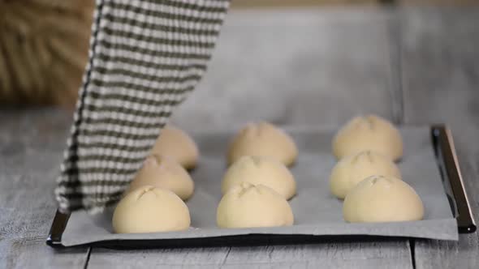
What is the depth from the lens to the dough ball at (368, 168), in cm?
136.2
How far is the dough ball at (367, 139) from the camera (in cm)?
145.2
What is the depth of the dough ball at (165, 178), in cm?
137.9
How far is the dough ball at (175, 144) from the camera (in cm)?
146.5
